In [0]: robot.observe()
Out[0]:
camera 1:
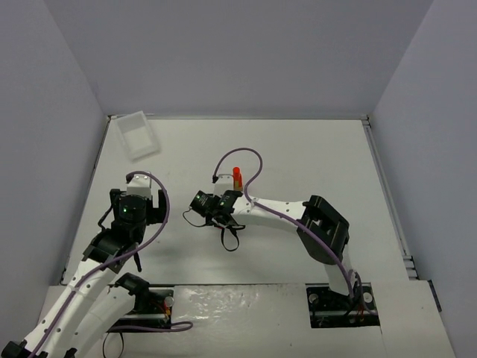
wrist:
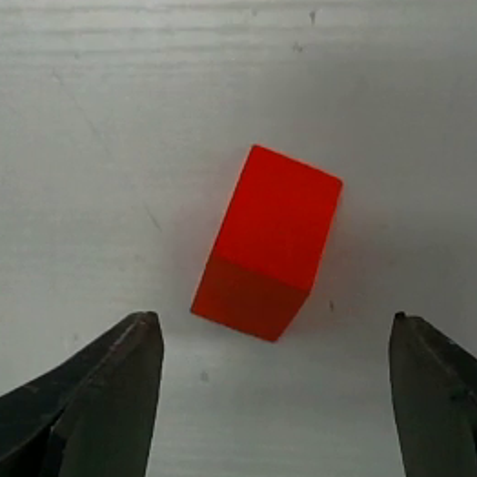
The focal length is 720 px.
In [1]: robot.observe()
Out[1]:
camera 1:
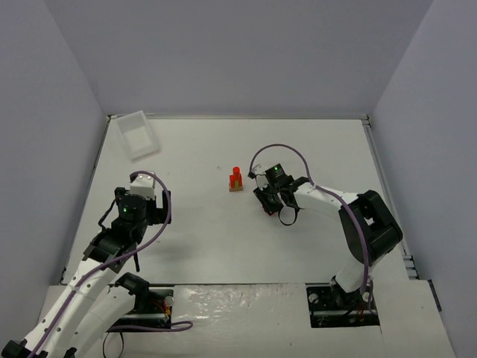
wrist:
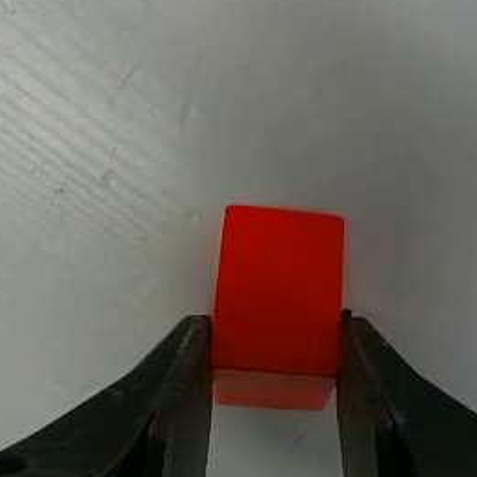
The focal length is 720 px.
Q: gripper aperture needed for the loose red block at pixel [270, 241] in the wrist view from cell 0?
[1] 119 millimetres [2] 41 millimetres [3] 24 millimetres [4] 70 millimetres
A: 3
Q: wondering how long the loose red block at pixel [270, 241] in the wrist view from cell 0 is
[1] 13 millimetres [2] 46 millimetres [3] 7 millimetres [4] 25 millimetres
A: 2
